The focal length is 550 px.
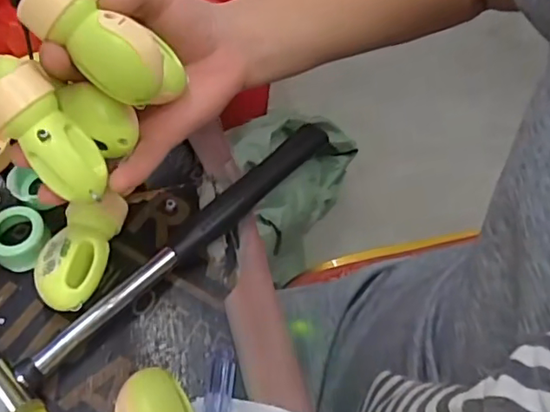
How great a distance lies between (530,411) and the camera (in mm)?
203

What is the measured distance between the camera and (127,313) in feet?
1.000

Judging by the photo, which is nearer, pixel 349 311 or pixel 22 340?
pixel 22 340

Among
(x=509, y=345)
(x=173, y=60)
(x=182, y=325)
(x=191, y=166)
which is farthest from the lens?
(x=191, y=166)

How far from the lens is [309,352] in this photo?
1.597 ft

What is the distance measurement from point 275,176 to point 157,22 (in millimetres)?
121

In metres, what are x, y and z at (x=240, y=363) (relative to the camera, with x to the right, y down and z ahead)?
(-0.020, 0.081, 0.292)

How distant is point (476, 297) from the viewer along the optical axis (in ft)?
0.857

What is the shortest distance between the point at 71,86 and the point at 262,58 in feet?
0.376

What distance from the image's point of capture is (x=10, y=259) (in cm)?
30.1

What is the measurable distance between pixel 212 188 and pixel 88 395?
0.141 meters

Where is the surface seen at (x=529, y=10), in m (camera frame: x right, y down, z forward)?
(0.132, -0.103, 0.296)

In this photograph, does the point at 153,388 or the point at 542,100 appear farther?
the point at 153,388

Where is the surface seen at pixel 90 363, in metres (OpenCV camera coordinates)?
(-0.099, 0.083, 0.290)

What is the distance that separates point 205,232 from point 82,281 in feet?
0.240

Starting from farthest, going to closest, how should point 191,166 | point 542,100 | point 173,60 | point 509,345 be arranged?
point 191,166, point 173,60, point 509,345, point 542,100

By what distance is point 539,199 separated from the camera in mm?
222

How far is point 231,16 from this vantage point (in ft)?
1.029

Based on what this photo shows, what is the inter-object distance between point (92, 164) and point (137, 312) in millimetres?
99

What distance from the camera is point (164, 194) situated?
348 millimetres

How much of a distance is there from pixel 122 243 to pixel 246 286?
0.078 meters

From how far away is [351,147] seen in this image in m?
1.051
